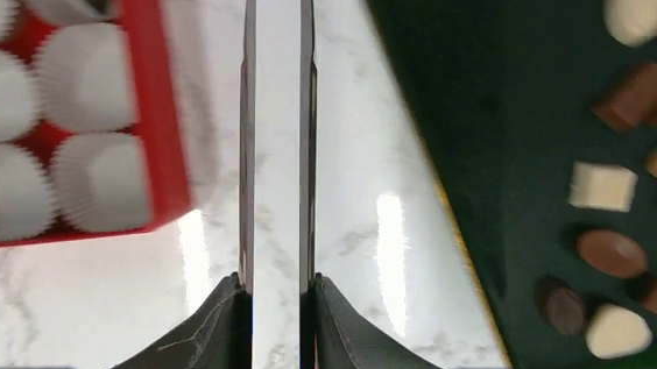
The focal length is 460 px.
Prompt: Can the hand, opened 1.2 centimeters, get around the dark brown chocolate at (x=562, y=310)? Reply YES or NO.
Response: NO

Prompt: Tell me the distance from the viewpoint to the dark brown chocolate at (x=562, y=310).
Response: roughly 28.3 centimeters

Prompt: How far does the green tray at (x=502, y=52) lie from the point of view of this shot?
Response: roughly 27.6 centimeters

